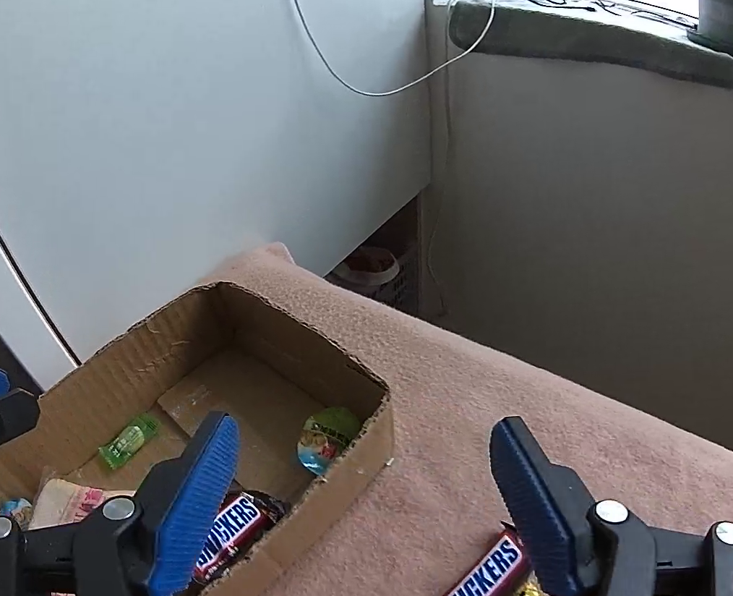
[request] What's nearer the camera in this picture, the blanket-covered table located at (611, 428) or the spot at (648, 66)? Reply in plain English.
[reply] Weighing the blanket-covered table located at (611, 428) against the spot at (648, 66) for camera distance, the nearer is the blanket-covered table located at (611, 428).
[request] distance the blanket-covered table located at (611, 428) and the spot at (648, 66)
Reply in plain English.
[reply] The vector from the blanket-covered table located at (611, 428) to the spot at (648, 66) has a length of 473 mm.
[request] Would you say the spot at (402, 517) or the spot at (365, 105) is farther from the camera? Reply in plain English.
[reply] Depth comparison of the spot at (402, 517) and the spot at (365, 105): the farther is the spot at (365, 105).
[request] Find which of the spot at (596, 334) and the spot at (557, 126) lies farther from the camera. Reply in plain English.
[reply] Between the spot at (596, 334) and the spot at (557, 126), the more distant from the lens is the spot at (596, 334).
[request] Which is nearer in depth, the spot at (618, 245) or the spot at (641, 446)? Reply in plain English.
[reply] Of the spot at (618, 245) and the spot at (641, 446), the camera is closer to the spot at (641, 446).
